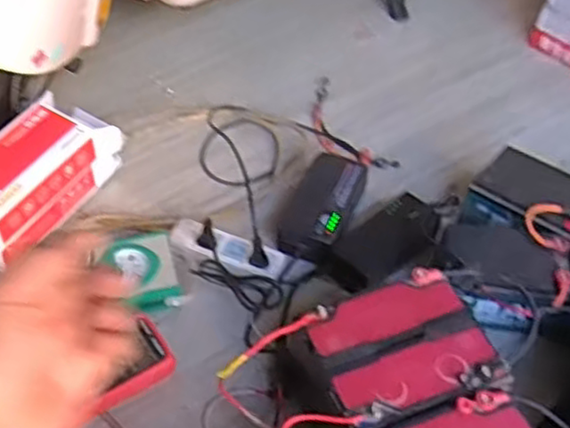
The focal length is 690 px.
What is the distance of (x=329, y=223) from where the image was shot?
99.5cm

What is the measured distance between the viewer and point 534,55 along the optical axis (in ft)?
4.405

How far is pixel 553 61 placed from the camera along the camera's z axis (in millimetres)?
1331

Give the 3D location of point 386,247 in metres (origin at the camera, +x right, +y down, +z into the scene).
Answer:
(0.139, 0.048, 0.999)

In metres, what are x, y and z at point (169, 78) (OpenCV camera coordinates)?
(-0.212, -0.247, 1.257)

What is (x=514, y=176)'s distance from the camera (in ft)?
3.276

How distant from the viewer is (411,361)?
0.732 m

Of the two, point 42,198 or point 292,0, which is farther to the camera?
point 292,0

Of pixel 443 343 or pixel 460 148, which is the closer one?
pixel 443 343

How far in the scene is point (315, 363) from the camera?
2.457ft

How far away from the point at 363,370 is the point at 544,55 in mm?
843

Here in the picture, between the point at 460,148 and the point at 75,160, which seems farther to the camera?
the point at 460,148

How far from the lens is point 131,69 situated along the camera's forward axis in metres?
1.264

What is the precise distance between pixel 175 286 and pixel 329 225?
0.238m

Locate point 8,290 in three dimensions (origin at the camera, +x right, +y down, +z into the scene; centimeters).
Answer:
(-12.5, 3.4, 29.5)

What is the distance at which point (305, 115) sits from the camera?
120.6cm

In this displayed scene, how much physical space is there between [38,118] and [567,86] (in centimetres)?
90.0

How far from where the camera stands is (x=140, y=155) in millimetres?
1133

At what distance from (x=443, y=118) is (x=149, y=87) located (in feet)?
1.680

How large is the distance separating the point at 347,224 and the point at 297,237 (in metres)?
0.084

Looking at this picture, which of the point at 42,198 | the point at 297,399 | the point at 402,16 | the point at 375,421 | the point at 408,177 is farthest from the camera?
the point at 402,16

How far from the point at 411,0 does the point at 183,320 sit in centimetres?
81.5

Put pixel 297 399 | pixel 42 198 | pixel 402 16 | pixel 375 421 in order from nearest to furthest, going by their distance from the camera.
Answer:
pixel 375 421 → pixel 297 399 → pixel 42 198 → pixel 402 16
